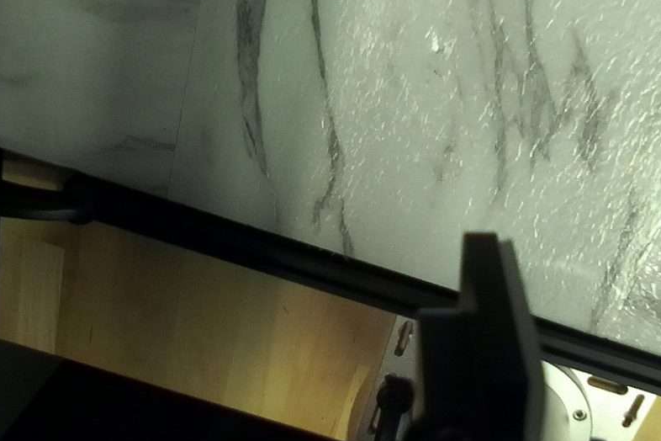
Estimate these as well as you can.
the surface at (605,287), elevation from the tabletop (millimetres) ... 0
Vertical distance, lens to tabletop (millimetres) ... 524
